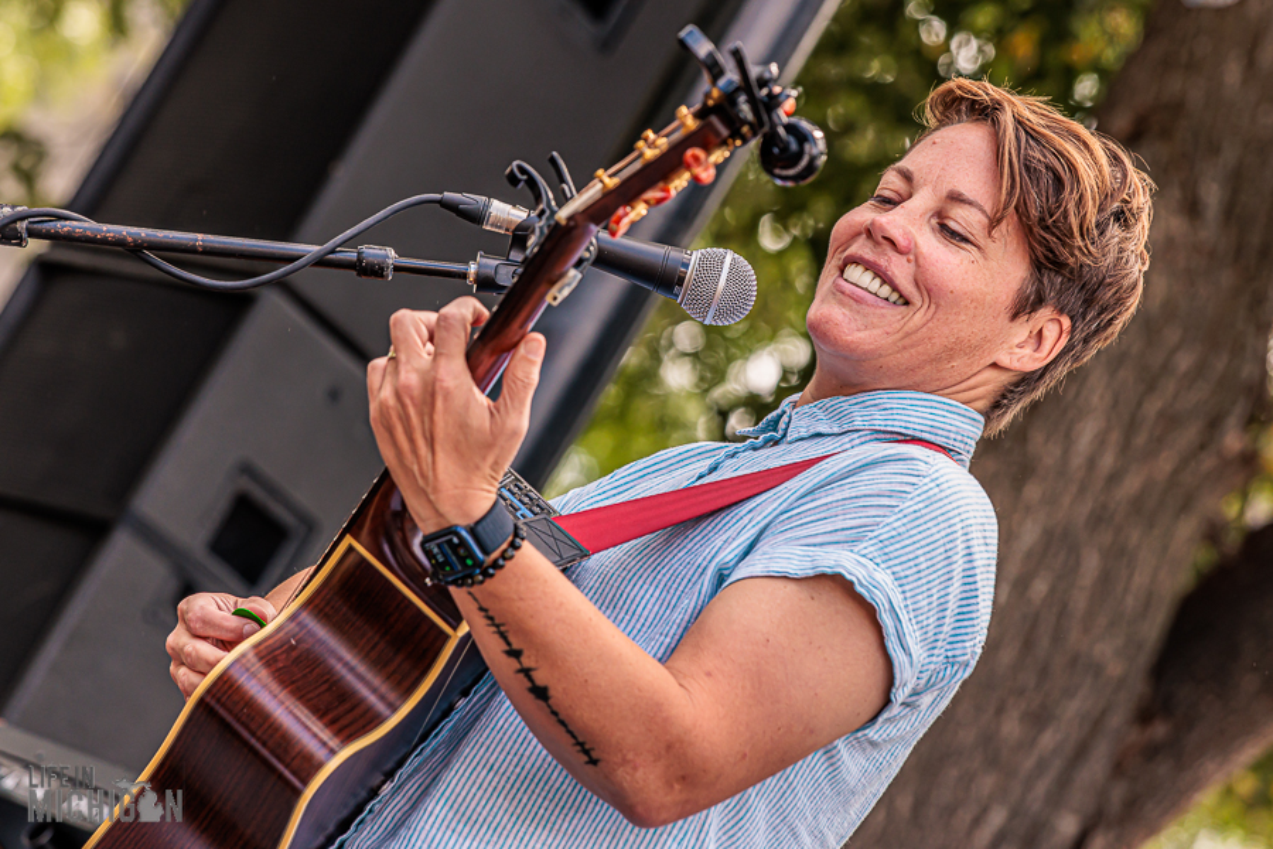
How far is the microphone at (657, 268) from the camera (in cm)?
260.2
